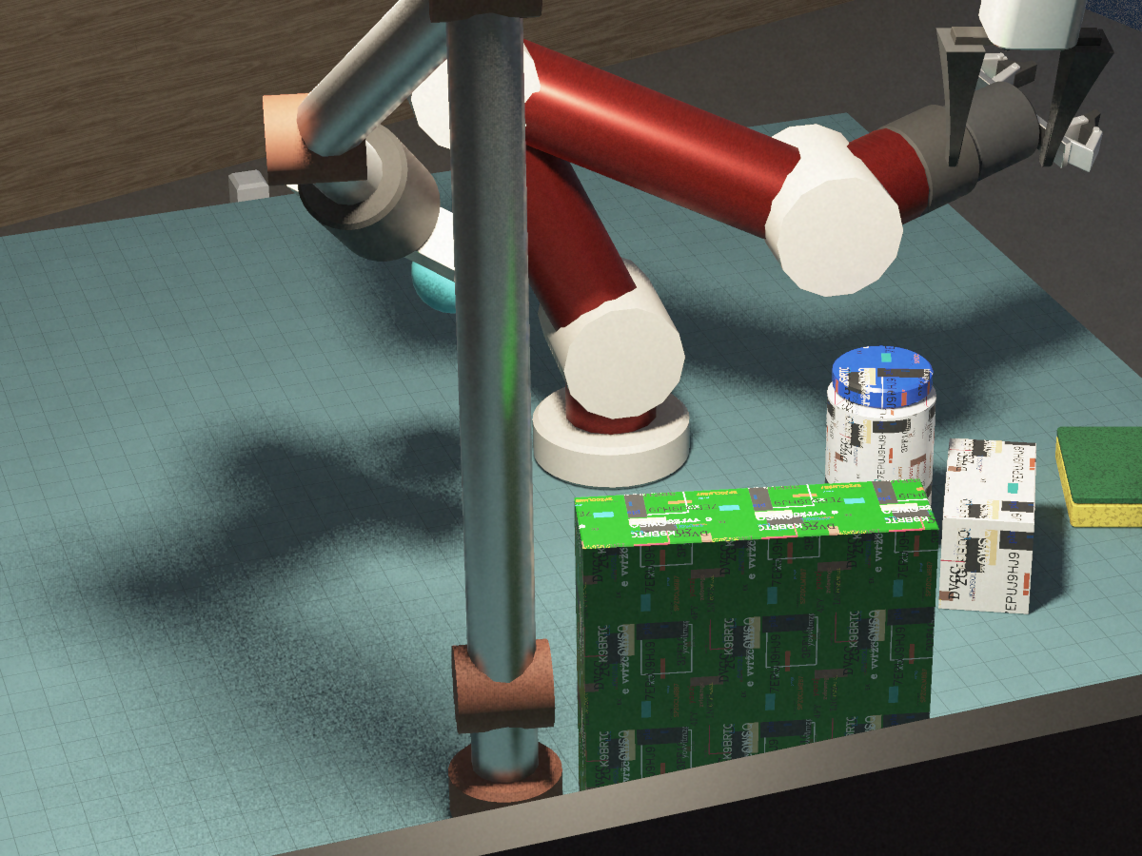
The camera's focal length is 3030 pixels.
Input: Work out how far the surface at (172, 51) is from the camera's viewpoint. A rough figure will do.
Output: 4.9 metres.
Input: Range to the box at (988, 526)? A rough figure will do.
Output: 2.0 metres.
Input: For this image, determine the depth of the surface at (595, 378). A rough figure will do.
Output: 2.2 metres.
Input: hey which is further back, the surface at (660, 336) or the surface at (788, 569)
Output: The surface at (660, 336).
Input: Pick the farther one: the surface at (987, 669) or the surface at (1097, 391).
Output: The surface at (1097, 391).
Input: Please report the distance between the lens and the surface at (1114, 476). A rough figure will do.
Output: 2.2 metres.
